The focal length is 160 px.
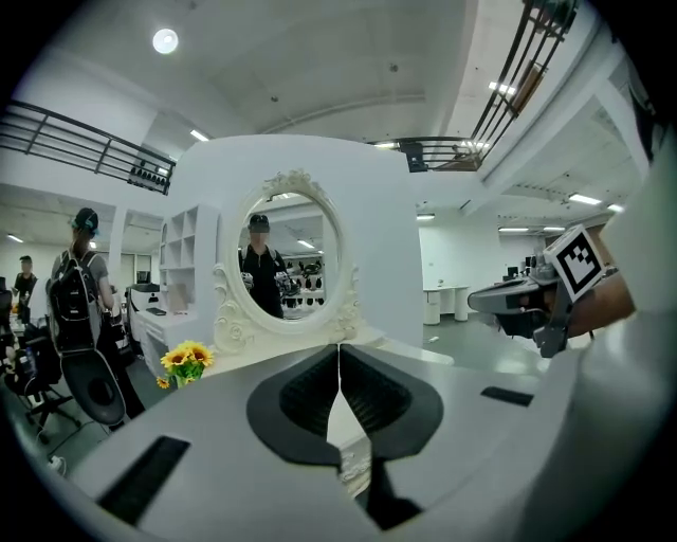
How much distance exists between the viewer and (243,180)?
3.292 ft

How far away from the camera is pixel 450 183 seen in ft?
7.938

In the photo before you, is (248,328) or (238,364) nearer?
(238,364)

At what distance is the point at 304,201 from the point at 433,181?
296.2 centimetres

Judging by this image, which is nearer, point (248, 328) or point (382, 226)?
point (248, 328)

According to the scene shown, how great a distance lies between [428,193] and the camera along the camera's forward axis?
2640 millimetres

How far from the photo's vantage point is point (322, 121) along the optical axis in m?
3.722

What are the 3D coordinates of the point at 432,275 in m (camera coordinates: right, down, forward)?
(2.251, 0.137, 3.522)

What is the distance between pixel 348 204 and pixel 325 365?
993mm

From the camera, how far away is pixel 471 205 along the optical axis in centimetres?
294.8

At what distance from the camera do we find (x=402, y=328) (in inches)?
37.07

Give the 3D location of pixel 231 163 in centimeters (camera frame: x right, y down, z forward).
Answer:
(-85.2, -84.8, 99.0)

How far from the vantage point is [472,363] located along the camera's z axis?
146.8 cm

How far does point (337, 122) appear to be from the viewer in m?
3.740

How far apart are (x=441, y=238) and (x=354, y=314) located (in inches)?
150.48

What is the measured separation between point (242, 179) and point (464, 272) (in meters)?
4.477

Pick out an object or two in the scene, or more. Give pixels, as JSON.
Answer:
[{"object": "mirror", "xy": [284, 265]}]

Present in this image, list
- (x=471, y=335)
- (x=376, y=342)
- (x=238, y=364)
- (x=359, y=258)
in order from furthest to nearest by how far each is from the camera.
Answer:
(x=471, y=335), (x=359, y=258), (x=376, y=342), (x=238, y=364)
